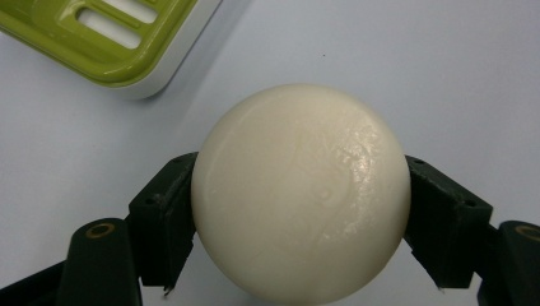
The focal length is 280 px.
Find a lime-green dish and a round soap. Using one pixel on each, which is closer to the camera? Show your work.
Lime-green dish: pixel (42, 22), depth ≈ 15.1 cm
Round soap: pixel (301, 185), depth ≈ 7.3 cm
Comparison: 7.3 < 15.1
Closer to the camera: round soap
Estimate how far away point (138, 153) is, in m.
0.15
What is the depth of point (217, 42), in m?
0.17
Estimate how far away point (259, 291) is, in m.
0.07
